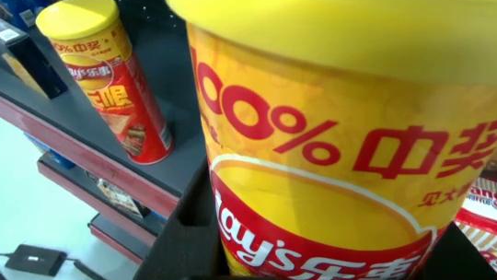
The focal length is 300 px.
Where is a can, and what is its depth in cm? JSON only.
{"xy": [80, 24], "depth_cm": 26.9}
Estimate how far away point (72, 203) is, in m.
1.496
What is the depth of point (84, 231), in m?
1.413
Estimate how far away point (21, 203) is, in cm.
151.5
